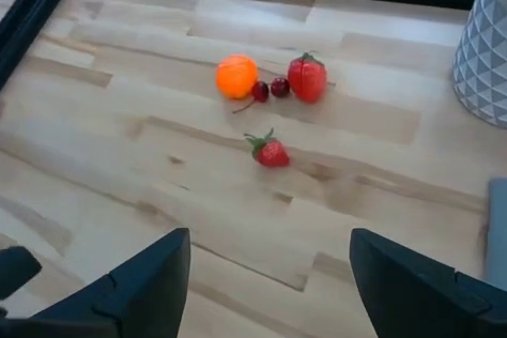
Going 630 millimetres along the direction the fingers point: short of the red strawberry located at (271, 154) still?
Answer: no
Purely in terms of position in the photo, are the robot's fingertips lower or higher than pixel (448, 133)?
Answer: lower
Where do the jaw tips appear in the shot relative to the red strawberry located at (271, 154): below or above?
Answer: below
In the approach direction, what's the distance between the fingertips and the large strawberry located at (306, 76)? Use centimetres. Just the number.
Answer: 30.0
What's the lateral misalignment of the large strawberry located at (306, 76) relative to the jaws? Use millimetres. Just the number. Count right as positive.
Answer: 54
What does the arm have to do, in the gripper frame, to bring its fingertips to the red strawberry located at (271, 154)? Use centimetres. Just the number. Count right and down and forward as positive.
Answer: (1.5, 4.6, 26.0)
